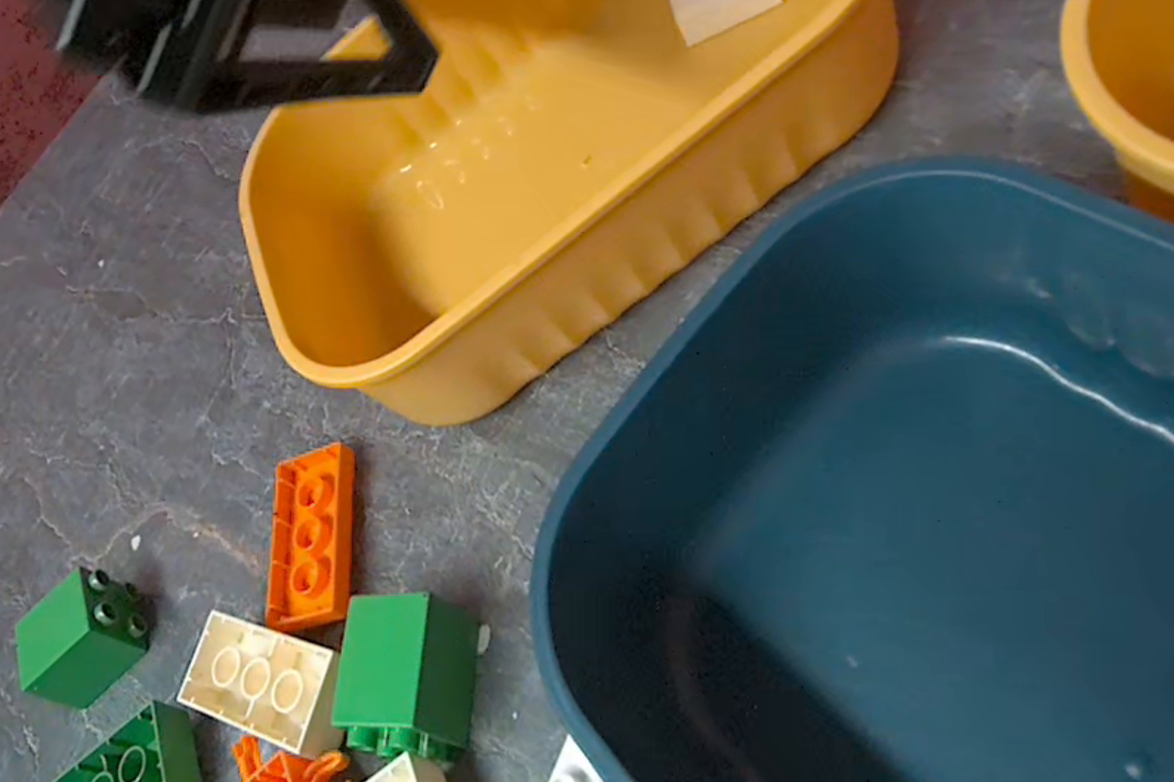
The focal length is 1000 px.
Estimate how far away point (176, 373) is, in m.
0.490
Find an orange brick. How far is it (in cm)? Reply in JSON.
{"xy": [311, 559], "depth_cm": 37.3}
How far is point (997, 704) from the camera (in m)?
0.242
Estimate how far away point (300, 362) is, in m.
0.344
